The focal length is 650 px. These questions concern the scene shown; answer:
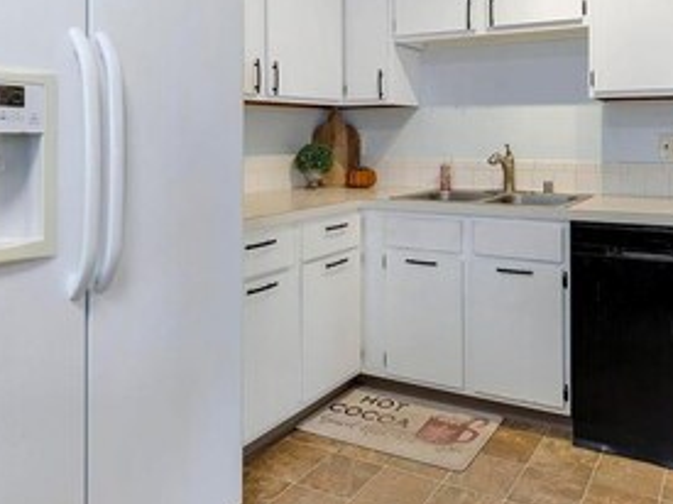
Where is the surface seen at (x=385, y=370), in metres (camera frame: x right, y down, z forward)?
(0.24, 0.51, 2.95)

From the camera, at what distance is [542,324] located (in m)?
2.48

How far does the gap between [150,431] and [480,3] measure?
2126 mm

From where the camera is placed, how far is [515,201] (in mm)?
2928

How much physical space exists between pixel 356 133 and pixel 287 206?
1040 millimetres

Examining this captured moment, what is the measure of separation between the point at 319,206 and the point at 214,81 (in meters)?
0.91

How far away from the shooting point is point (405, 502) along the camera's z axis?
2.21 m

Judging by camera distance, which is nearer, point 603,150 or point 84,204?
point 84,204

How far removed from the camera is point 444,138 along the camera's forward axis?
3.28m

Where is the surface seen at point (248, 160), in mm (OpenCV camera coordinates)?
(-391, -454, 3130)

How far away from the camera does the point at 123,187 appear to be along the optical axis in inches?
63.3

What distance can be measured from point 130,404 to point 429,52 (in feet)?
7.45

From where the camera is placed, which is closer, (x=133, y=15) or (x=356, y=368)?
(x=133, y=15)

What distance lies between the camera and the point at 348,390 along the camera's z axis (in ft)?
10.2

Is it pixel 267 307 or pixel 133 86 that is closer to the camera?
pixel 133 86

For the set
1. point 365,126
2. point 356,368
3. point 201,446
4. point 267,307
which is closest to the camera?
point 201,446

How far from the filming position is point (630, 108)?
2.72m

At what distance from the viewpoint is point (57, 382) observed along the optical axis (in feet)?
5.19

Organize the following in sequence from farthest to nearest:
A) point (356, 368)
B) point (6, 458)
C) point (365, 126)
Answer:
1. point (365, 126)
2. point (356, 368)
3. point (6, 458)

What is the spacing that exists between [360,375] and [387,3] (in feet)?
5.81

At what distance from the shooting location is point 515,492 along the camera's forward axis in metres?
2.20

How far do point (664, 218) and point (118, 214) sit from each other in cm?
172

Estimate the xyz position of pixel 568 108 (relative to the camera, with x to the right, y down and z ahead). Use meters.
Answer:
(1.11, -0.68, 2.88)
